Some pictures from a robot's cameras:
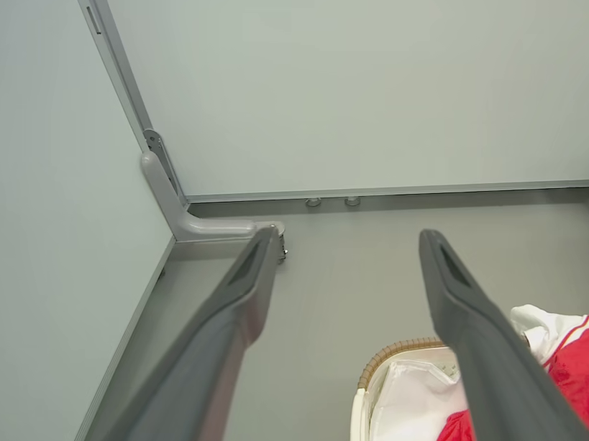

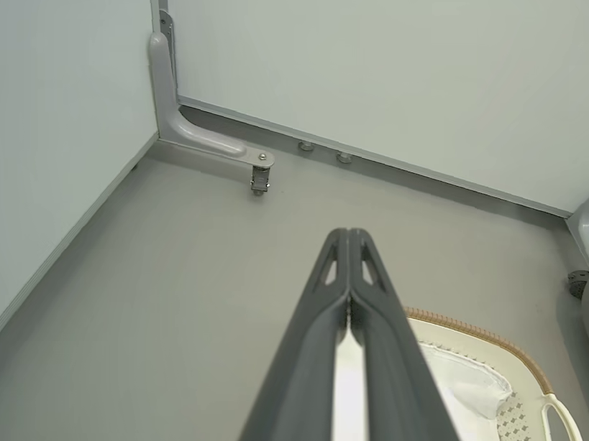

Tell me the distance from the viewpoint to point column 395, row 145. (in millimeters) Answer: About 720 mm.
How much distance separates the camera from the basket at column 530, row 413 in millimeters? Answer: About 383 mm.
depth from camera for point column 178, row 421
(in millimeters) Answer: About 439 mm.
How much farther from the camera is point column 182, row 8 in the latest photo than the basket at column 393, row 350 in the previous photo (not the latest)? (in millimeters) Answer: 228 mm.
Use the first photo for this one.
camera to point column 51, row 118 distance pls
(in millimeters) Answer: About 419 mm.
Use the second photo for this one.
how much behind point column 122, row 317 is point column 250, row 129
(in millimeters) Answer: About 331 mm.
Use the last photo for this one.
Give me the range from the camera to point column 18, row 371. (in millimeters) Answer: About 451 mm.
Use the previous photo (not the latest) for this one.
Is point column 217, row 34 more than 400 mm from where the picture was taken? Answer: Yes.
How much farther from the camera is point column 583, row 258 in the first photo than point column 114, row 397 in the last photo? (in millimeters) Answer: 182 mm.
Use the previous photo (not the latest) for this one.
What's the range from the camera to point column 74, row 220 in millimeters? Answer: About 449 mm.
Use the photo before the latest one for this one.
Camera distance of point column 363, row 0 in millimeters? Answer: About 530 mm.
